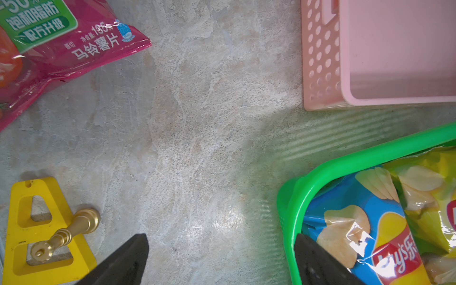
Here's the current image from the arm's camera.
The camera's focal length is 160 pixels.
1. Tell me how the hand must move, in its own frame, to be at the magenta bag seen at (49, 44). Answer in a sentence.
The fingertips will meet the magenta bag seen at (49, 44) after a gripper-frame move of 6.3 inches left, 4.0 inches up and 4.3 inches forward.
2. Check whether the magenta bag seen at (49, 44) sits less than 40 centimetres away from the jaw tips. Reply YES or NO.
YES
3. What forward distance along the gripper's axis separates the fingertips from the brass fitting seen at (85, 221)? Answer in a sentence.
The forward offset of the brass fitting seen at (85, 221) from the gripper's fingertips along the tool axis is 2.9 inches.
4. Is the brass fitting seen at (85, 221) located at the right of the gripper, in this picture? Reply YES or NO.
NO
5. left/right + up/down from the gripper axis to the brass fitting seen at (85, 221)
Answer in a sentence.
The alignment correction needed for the brass fitting seen at (85, 221) in the gripper's own frame is 6.6 inches left and 2.9 inches down.
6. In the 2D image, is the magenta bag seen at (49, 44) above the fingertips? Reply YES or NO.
YES.
